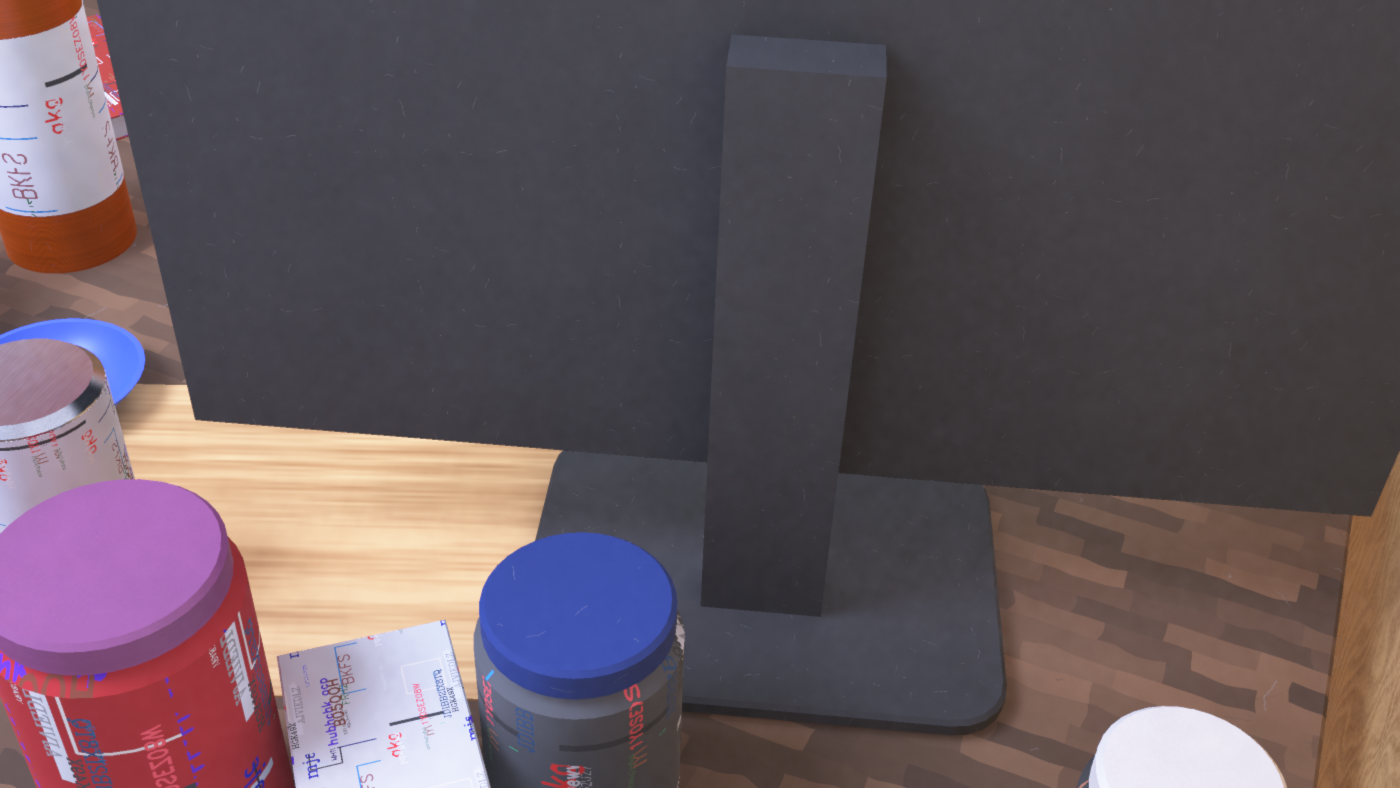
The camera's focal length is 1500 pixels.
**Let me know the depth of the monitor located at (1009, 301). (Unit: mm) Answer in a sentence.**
I'd estimate 597 millimeters.

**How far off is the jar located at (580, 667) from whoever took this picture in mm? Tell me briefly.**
Around 518 millimeters.

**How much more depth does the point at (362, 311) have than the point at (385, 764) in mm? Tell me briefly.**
Something like 98 millimeters.

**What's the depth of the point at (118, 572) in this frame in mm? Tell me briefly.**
About 495 millimeters from the camera.

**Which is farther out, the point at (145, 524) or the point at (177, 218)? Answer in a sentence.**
The point at (177, 218) is farther.

